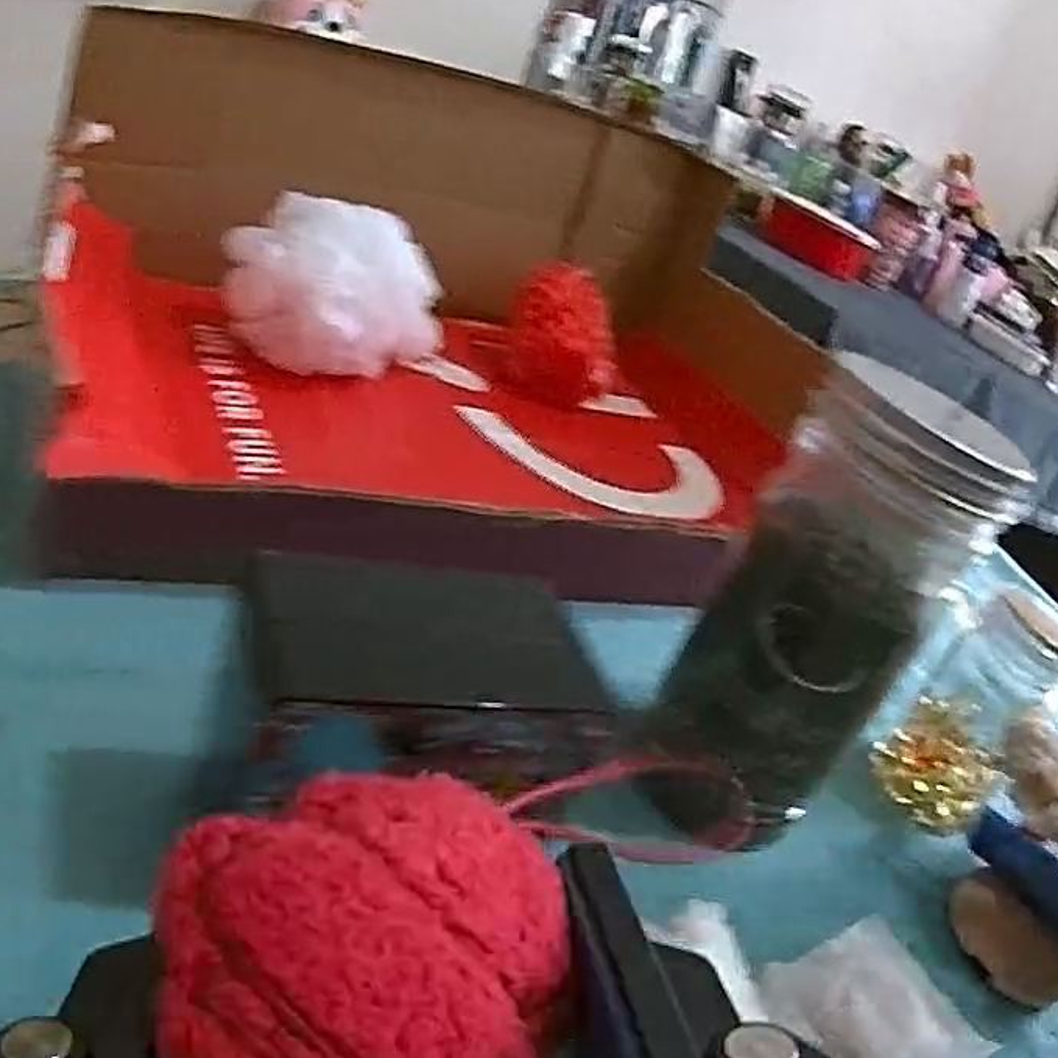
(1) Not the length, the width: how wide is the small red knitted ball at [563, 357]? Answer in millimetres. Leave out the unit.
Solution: 53
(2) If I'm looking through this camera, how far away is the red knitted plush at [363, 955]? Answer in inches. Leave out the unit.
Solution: 3.4
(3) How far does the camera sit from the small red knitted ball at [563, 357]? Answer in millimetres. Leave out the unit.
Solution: 451
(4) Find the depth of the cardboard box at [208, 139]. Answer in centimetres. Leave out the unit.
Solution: 42.0
